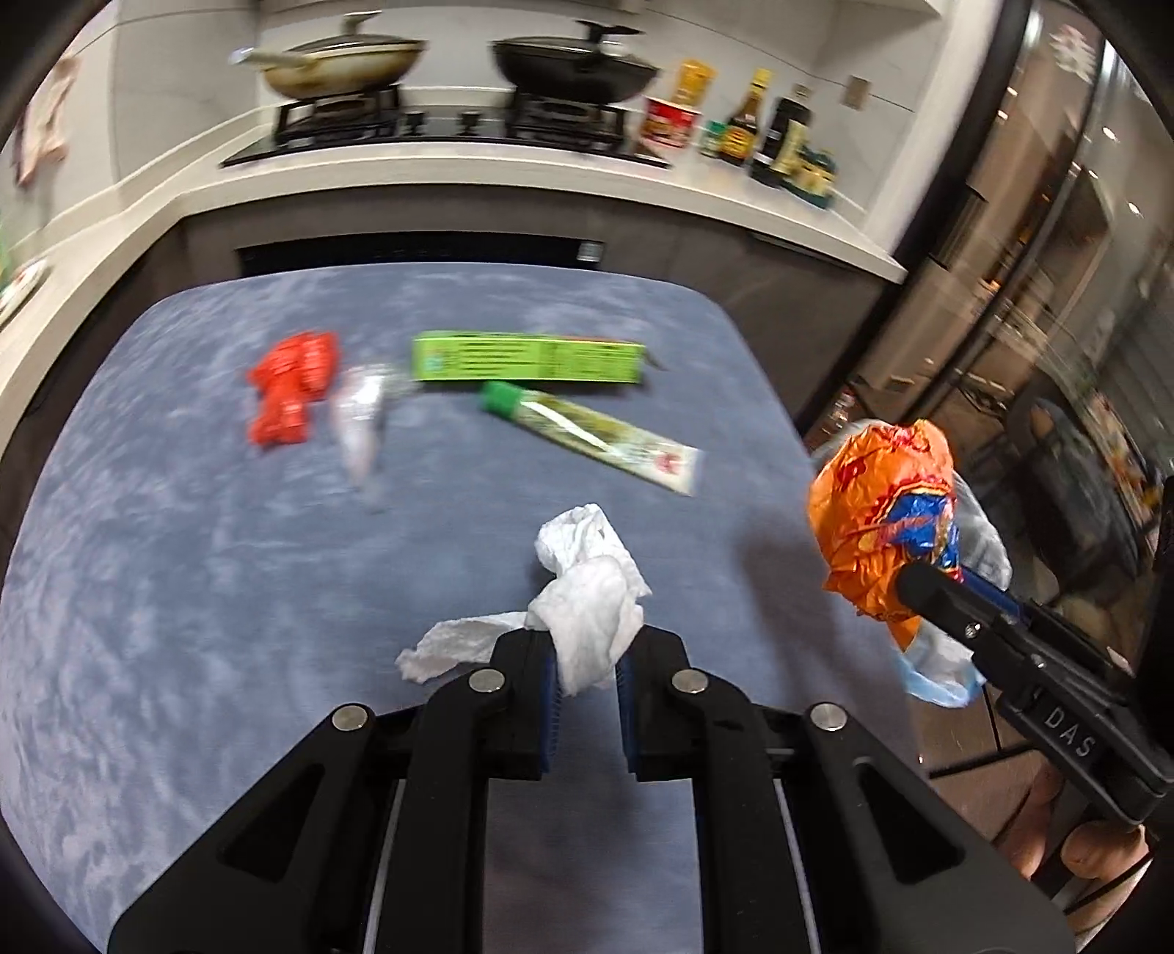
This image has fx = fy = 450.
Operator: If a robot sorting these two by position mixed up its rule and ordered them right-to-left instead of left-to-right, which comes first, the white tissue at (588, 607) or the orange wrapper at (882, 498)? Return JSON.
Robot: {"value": "the orange wrapper"}
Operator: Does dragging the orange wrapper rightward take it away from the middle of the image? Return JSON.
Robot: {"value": "yes"}
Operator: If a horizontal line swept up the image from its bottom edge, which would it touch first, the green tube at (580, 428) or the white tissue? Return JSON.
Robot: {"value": "the white tissue"}
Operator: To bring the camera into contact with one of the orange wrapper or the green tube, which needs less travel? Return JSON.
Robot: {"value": "the orange wrapper"}
